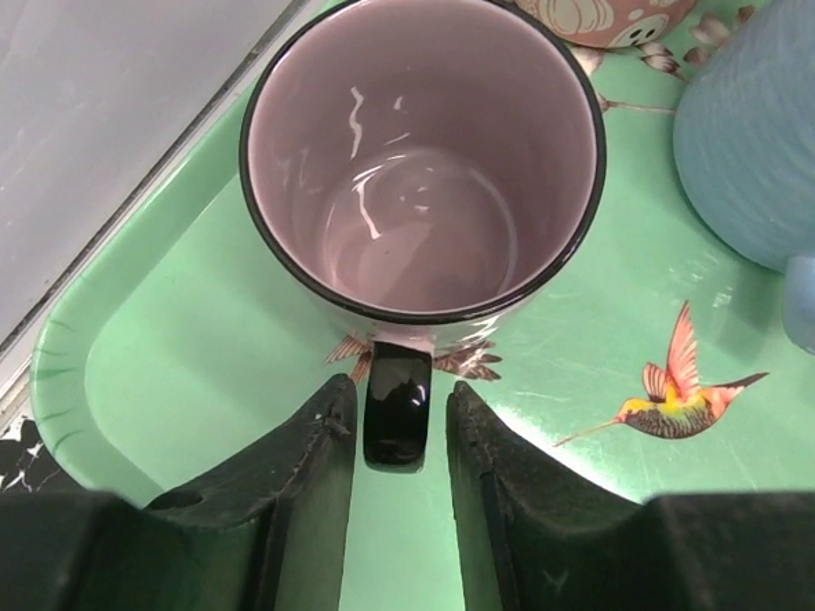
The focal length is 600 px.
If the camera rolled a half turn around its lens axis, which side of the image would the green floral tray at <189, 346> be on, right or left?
Right.
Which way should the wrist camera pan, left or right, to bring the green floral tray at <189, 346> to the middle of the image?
Left.
